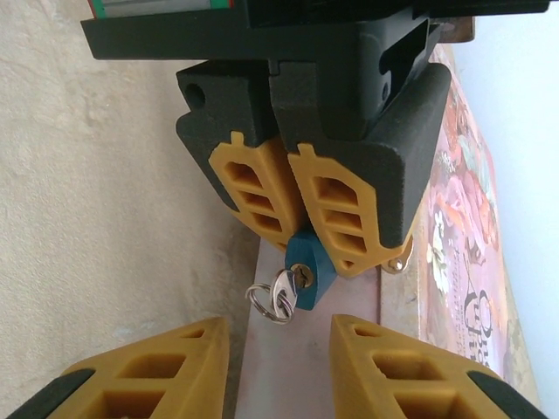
- farther from lens, the key at <287, 286> or point <415, 174>: the key at <287, 286>
- the padlock at <307, 271> / the key at <287, 286> distance: 9 mm
- point <459, 121> distance from point <51, 318>: 255 mm
- camera range to the padlock at <307, 271>: 108 mm
- point <494, 331> distance to camera: 221 mm
- lens-to-point <279, 224> distance: 113 mm
- true distance point <120, 245> to point <415, 174>: 141 mm
